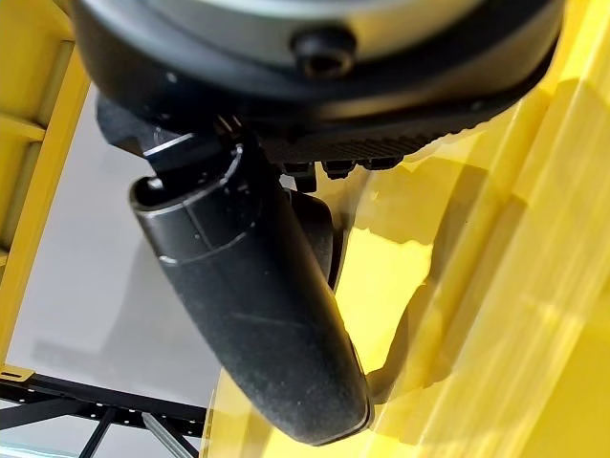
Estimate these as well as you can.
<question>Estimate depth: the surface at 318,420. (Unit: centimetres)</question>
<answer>7.5 centimetres</answer>
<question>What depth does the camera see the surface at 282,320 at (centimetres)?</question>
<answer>6.3 centimetres</answer>
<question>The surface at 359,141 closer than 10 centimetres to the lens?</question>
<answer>Yes</answer>
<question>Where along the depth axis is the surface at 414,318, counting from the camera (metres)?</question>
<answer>0.099 metres</answer>
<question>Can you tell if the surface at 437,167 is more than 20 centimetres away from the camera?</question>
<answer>No</answer>
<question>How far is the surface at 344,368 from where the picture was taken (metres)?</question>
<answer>0.074 metres</answer>
